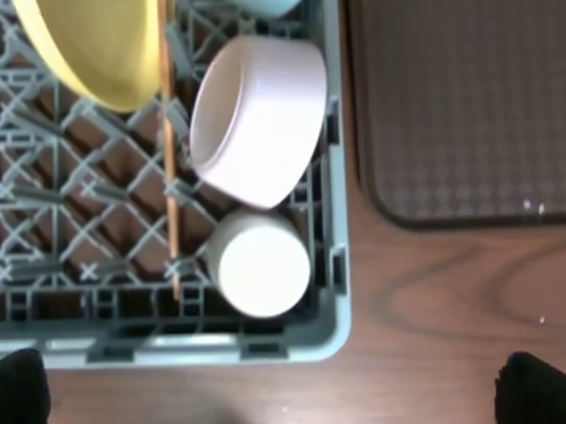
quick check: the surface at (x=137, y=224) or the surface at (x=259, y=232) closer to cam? The surface at (x=259, y=232).
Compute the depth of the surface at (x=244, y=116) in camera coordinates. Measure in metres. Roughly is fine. Roughly 0.30 meters.
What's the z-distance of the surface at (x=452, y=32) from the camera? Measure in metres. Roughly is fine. Roughly 0.44 meters.
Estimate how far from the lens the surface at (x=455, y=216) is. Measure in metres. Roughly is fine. Roughly 0.43 meters.
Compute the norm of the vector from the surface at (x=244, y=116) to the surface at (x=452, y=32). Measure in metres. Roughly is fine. Roughly 0.24 meters.
